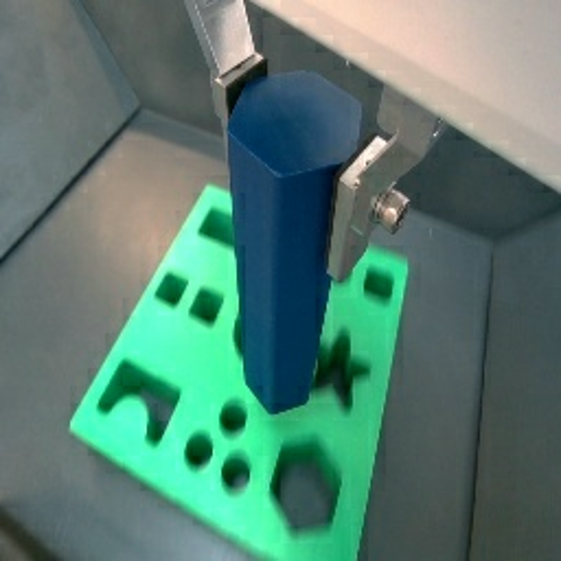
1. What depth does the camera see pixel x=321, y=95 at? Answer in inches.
It's 4.9 inches away.
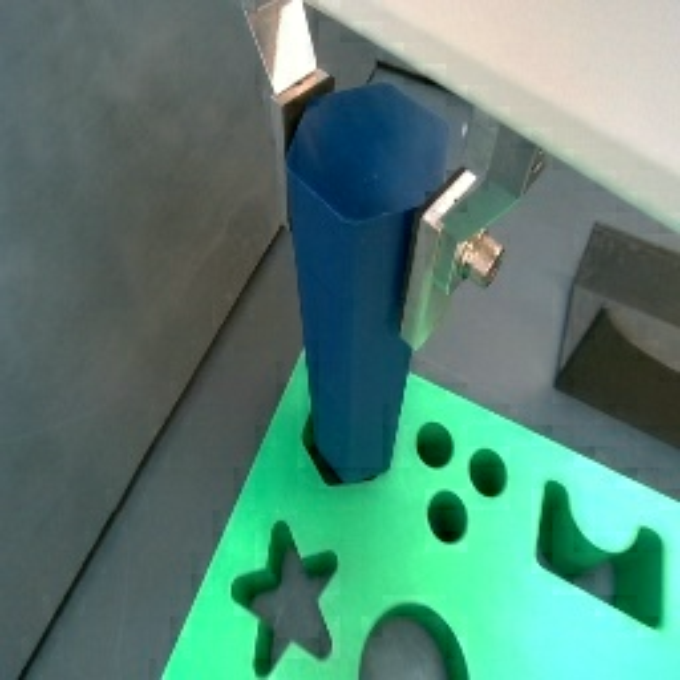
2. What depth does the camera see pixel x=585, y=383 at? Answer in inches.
It's 11.4 inches away.
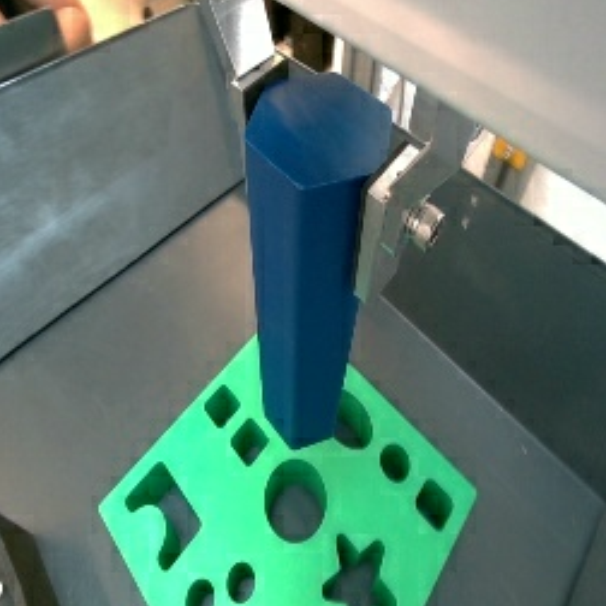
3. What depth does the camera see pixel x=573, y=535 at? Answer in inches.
It's 13.7 inches away.
